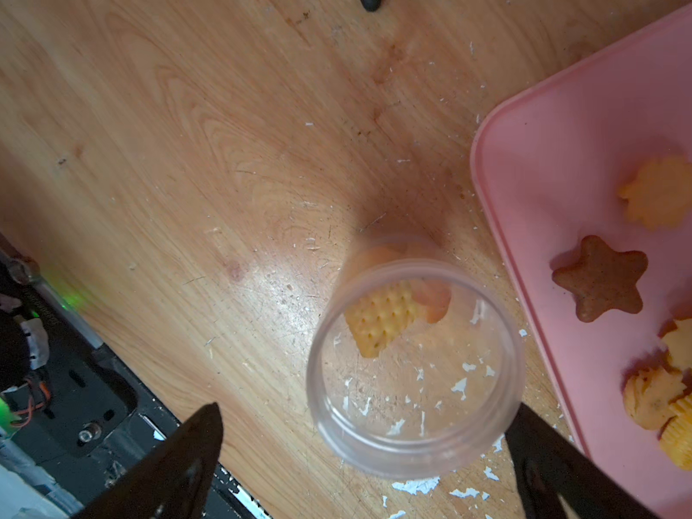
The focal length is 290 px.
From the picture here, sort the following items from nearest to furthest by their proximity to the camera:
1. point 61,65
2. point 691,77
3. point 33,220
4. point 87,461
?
point 691,77, point 61,65, point 33,220, point 87,461

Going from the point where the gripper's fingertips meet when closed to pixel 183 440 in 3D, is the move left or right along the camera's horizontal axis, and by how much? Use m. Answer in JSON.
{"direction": "left", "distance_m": 0.050}

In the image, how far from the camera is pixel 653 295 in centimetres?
18.2

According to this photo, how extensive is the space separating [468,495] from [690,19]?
330 mm

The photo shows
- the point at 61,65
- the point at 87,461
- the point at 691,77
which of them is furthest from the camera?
the point at 87,461

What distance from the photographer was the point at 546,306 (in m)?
0.192

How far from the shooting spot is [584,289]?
6.75 inches

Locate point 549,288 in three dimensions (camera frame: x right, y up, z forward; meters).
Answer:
(0.139, -0.018, 0.190)

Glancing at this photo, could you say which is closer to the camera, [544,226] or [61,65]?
[544,226]

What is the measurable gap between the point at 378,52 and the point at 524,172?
11.7 cm

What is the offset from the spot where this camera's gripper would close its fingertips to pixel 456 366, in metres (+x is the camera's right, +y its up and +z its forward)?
(0.075, -0.024, 0.113)

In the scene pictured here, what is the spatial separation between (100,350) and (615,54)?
0.403 metres

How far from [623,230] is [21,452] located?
0.486m

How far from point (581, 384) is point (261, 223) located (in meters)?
0.251

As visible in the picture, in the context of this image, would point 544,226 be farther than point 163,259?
No

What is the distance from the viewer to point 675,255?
176mm

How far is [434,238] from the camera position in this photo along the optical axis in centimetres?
19.6

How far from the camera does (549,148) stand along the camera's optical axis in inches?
6.88

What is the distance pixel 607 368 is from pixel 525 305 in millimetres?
77

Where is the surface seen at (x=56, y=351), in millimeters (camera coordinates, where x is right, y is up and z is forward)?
(-217, -65, 235)

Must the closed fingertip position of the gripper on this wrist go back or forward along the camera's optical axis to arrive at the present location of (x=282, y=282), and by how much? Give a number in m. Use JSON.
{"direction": "forward", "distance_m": 0.118}

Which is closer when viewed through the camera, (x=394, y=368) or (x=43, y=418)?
(x=394, y=368)

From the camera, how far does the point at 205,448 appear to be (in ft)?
0.297

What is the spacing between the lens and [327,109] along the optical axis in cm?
18.9

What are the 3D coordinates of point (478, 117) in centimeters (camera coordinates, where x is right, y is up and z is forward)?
(8.5, 8.5, 17.9)

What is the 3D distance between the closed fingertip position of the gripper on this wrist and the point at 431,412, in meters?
0.148

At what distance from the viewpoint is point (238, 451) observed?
24.2 centimetres
